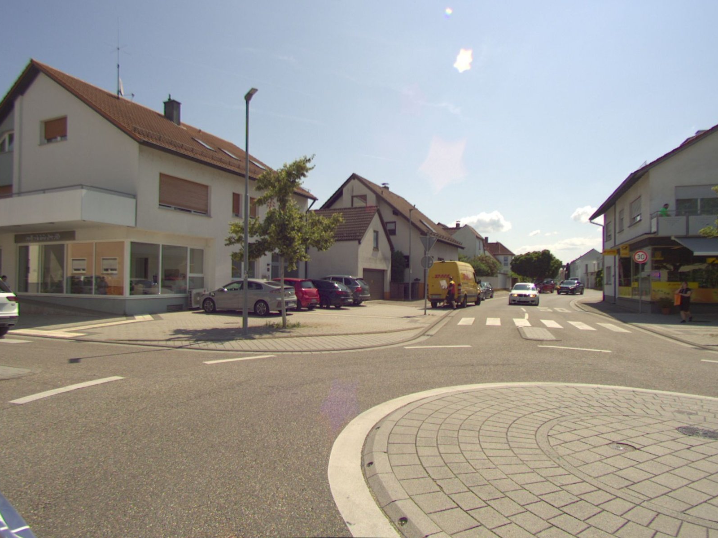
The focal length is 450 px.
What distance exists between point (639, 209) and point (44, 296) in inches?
1177

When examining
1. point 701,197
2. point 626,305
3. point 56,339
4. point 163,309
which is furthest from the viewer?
point 626,305

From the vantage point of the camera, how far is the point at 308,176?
562 inches

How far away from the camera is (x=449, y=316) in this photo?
66.1ft

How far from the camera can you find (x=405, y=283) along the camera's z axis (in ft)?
119

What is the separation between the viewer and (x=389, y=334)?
42.8ft

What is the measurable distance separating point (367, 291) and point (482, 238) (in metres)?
36.0

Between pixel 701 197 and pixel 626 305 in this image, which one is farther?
pixel 626 305

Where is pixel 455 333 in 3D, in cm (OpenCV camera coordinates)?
(292, 191, 1380)

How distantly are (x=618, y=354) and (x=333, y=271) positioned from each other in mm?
20132

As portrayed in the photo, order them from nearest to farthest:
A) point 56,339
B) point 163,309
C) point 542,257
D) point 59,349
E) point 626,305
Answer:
point 59,349 < point 56,339 < point 163,309 < point 626,305 < point 542,257

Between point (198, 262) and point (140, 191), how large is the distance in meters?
5.18

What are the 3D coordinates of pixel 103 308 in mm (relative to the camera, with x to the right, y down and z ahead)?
(-10530, 1585, 17972)

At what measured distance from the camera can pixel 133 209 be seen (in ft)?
56.5

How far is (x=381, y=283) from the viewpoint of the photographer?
106 ft

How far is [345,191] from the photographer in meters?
37.8

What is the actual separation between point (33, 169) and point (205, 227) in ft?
27.3

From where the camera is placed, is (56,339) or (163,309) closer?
(56,339)

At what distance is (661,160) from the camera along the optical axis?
21789 millimetres

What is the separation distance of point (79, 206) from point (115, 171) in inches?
122

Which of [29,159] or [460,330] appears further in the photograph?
[29,159]

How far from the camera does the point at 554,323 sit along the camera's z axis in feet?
55.6

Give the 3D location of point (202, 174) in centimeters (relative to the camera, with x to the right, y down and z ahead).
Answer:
(-734, -429, 2061)
